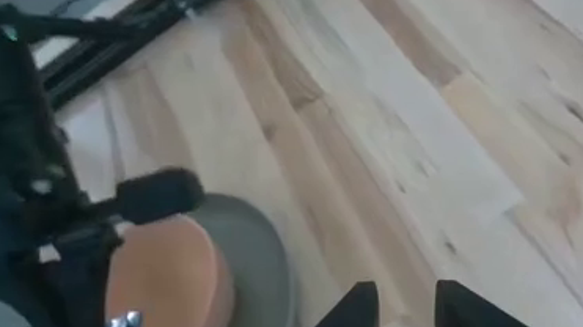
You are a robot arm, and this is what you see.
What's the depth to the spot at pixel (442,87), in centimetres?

approx. 49.5 cm

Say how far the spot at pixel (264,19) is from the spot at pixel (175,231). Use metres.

approx. 0.337 m

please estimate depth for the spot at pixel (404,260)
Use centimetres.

approx. 42.3 cm

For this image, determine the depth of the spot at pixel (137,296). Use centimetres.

approx. 48.3 cm

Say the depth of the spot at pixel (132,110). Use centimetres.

approx. 71.9 cm

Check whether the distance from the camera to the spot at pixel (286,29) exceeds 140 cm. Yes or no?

no

